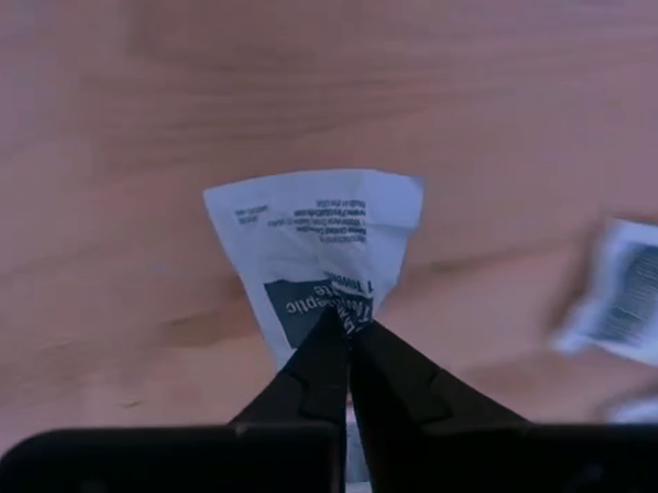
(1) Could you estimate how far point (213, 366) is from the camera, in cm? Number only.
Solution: 14.0
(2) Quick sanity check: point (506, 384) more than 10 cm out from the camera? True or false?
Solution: true
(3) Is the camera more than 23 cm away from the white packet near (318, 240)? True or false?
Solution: false
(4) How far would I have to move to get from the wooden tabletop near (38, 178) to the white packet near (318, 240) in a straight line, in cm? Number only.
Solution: 7.0
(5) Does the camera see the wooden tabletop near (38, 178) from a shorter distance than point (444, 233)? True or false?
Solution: true
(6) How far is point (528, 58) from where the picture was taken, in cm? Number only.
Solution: 10.9
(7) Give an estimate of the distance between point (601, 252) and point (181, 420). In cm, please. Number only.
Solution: 14.7
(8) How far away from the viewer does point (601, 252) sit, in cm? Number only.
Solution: 14.2
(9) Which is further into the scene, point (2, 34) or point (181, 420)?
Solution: point (181, 420)
